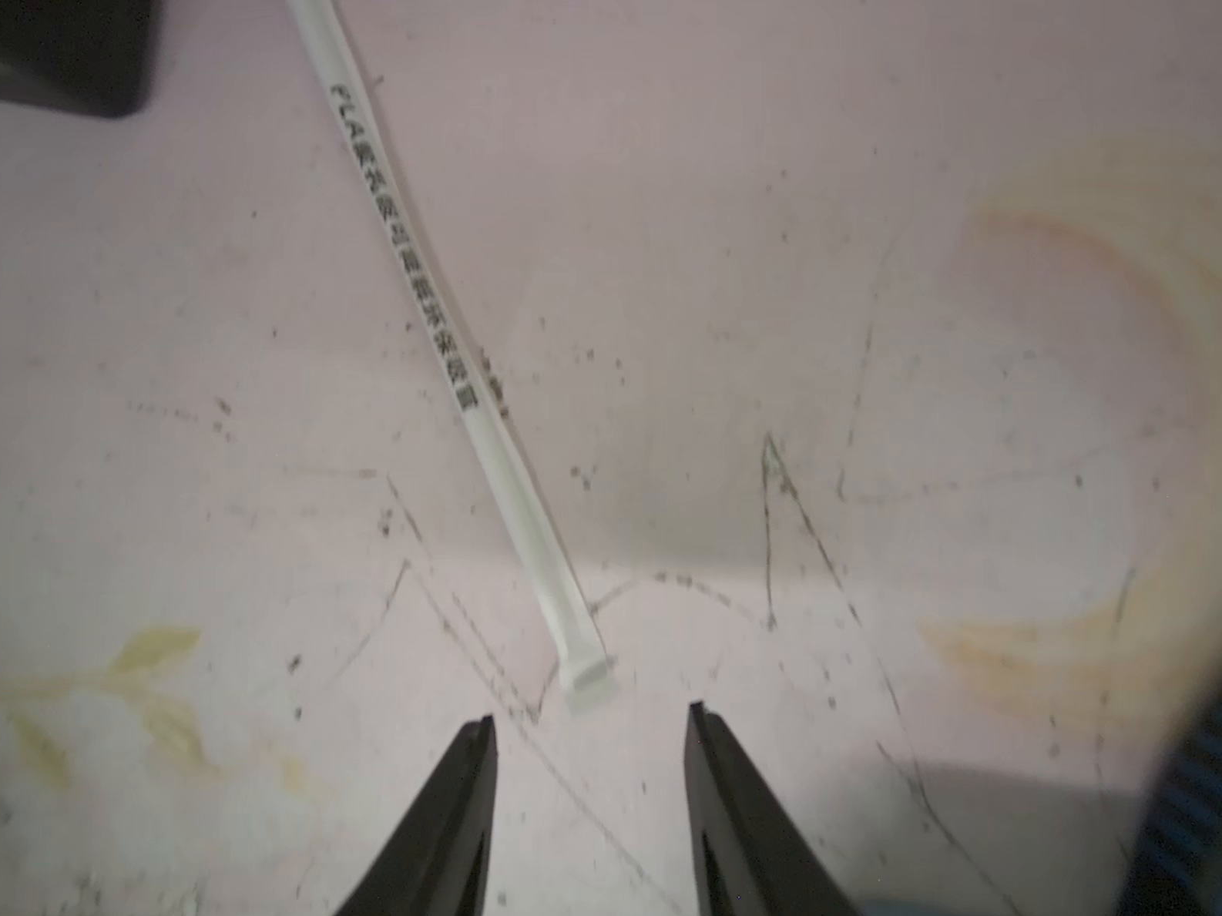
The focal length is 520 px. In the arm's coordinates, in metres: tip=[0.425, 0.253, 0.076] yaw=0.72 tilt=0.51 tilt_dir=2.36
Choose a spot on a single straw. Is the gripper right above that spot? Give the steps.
Single straw: at (461, 398)
Where the gripper would land: (595, 655)
Error right in the image ≈ -0.038 m
Error up in the image ≈ 0.067 m
Image right, in the arm's axes = (cos(yaw), sin(yaw)) = (cos(0.72), sin(0.72)) = (0.752, 0.659)
Image up, in the arm's axes = (-sin(yaw), cos(yaw)) = (-0.659, 0.752)
Move = error right × image right + error up × image up = -0.038 × (0.752, 0.659) + 0.067 × (-0.659, 0.752) = (-0.073, 0.025) m
Goal = tip + move = (0.425, 0.253) + (-0.073, 0.025) = (0.352, 0.278) m
Distance to move = √((-0.073)² + 0.025²) = 0.077 m
Lined up (within 0.02 m)? 0.077 ≥ 0.02, so no
